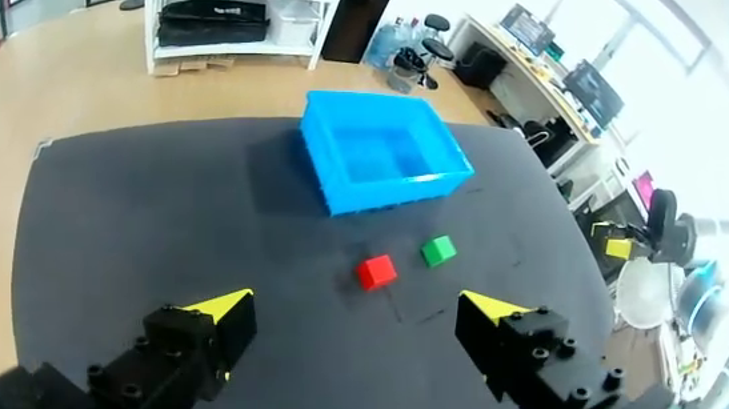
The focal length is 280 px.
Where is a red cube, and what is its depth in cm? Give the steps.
Pixel: (376, 272)
Endpoints: (359, 279), (392, 266)
Span in the image = √((392 − 359)² + (279 − 266)²) = 35 px
True span ≈ 4.1 cm
Depth = focal length × true span ÷ span in the image = 280 × 4.1 ÷ 35 = 32.8 cm
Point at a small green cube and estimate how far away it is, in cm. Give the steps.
Pixel: (439, 249)
Endpoints: (423, 258), (452, 243)
Span in the image = √((452 − 423)² + (258 − 243)²) = 33 px
True span ≈ 4.3 cm
Depth = focal length × true span ÷ span in the image = 280 × 4.3 ÷ 33 = 36.5 cm
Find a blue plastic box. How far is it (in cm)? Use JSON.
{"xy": [383, 149], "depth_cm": 45.7}
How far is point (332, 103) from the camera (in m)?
0.393
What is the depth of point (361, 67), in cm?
206.9
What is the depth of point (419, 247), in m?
0.377
